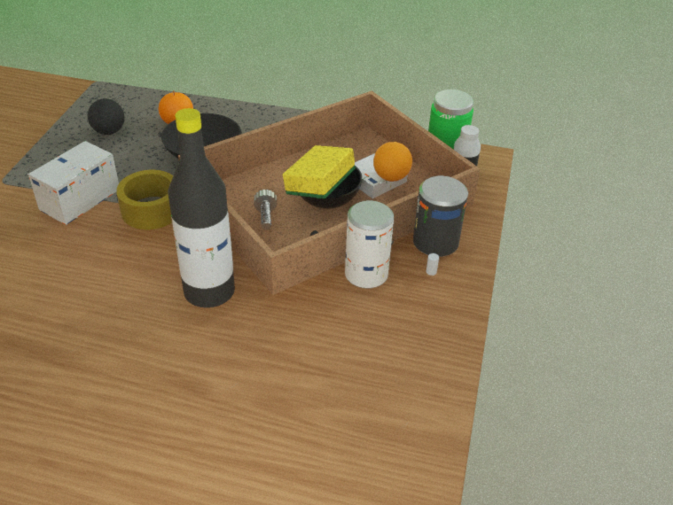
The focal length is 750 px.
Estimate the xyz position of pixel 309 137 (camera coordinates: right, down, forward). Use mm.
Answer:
(-49, -212, 1377)

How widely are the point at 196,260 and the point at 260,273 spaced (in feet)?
0.41

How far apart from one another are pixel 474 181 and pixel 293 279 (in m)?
0.36

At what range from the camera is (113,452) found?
35.58 inches

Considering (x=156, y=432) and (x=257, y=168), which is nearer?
(x=156, y=432)

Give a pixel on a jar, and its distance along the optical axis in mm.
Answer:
(450, 115), 1309 mm

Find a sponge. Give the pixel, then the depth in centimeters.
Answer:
(319, 171), 117.4 centimeters

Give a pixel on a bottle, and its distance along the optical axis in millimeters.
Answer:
(200, 219), 976 millimeters

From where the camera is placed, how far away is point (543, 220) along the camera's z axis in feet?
8.88

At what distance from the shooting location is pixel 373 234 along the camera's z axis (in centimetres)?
104.8

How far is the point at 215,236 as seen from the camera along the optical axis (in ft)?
3.30

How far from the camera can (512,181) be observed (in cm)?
288.1

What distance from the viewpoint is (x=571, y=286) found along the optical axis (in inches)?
96.58

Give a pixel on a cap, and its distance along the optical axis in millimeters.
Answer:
[432, 264], 1135 millimeters

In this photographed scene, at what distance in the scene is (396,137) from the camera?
1.39 meters

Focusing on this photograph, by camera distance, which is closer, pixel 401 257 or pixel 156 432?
pixel 156 432

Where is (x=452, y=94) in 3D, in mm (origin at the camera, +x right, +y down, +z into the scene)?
(207, -283, 1334)

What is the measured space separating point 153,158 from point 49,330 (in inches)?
16.83

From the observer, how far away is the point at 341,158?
3.959 ft

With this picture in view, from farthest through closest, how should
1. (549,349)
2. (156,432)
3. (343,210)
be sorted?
1. (549,349)
2. (343,210)
3. (156,432)

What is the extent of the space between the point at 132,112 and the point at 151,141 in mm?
112
